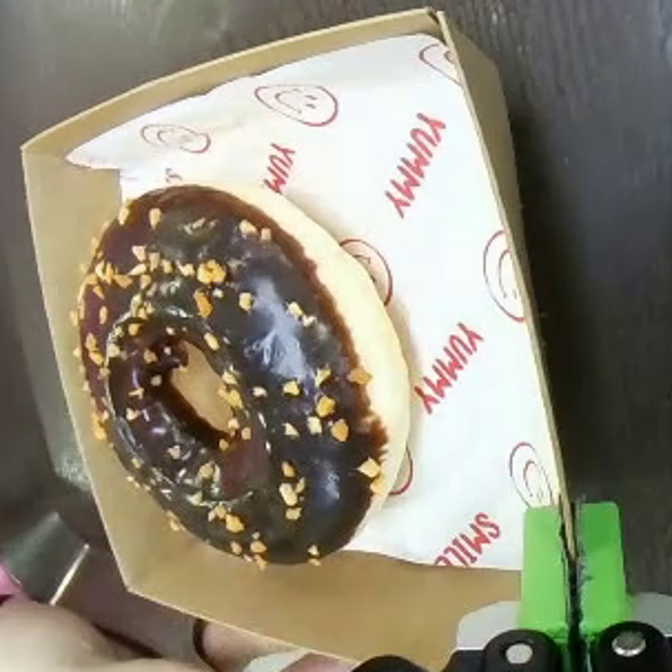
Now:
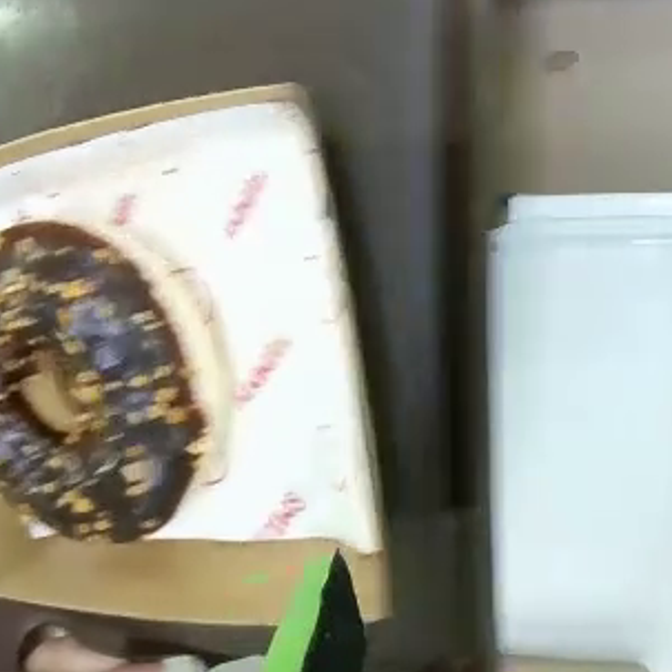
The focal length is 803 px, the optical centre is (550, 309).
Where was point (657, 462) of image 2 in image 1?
out of view
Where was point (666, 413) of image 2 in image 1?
out of view
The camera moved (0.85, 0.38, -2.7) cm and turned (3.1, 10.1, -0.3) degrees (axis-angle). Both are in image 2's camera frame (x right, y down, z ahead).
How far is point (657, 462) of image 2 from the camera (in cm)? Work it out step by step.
Same point in image 1: out of view, so can't triangulate
Estimated depth ≈ 41.5 cm
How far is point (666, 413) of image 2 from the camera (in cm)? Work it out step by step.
Same point in image 1: out of view, so can't triangulate
Estimated depth ≈ 40.9 cm
